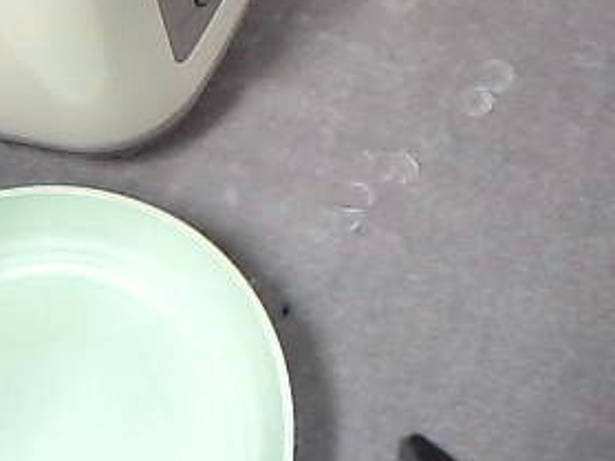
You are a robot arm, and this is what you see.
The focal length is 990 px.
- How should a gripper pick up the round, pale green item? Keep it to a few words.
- Grip the rim gently, keep level
- Relative to the camera, is the spot at column 585, row 446 farther off than the spot at column 221, row 148? Format: JSON
- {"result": false}
- I need to know: is the spot at column 565, row 16 nearer the camera than the plate at pixel column 27, row 437 is? Format: JSON
- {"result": false}
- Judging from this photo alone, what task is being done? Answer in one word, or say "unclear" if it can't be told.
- Unclear
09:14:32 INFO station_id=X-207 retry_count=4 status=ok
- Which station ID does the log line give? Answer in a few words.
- Station X-207
- how far away is the spot at column 31, row 76 from the camera in this shot
Report lengths in centimeters. Format: JSON
- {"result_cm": 35.3}
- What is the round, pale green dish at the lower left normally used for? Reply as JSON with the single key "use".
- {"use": "holding food"}
